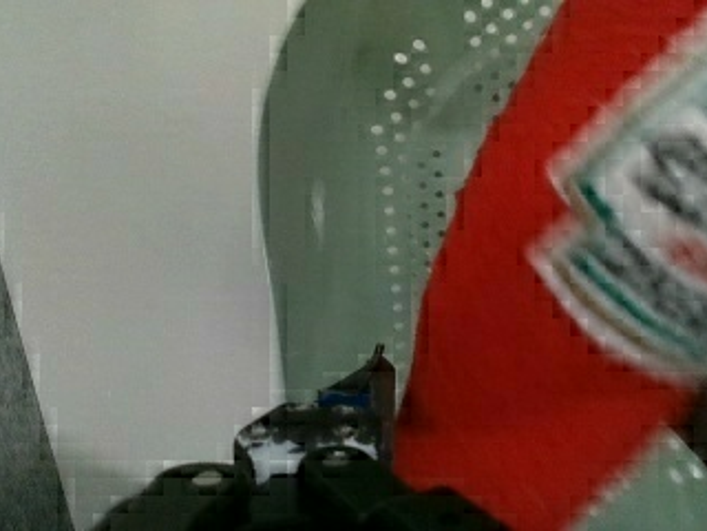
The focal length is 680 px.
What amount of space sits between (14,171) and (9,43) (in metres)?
0.050

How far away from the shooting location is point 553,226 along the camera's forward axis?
0.131 metres

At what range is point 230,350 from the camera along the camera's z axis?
0.893 ft

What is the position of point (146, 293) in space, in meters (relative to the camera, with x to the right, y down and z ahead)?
(-0.080, 0.011, 0.270)

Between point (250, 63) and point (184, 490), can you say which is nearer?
point (184, 490)

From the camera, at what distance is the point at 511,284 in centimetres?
13.9

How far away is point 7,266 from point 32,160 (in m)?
0.041

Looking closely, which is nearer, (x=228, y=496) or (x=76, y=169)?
(x=228, y=496)

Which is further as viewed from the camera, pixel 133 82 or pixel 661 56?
pixel 133 82

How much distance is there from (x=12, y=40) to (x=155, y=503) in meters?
0.234

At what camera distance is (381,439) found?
0.386 ft

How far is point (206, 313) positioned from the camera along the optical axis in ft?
0.894

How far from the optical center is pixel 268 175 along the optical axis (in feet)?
0.905

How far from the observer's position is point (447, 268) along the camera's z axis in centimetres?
14.8

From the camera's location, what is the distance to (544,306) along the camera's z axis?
138mm

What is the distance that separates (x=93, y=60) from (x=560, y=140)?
212 millimetres

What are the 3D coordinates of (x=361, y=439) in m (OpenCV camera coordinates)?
(0.001, 0.029, 0.115)

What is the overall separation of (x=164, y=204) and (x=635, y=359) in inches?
7.67

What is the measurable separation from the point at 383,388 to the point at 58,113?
0.644 feet

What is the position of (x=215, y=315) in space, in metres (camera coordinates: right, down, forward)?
(-0.054, 0.020, 0.273)

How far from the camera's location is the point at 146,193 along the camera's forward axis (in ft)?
0.896
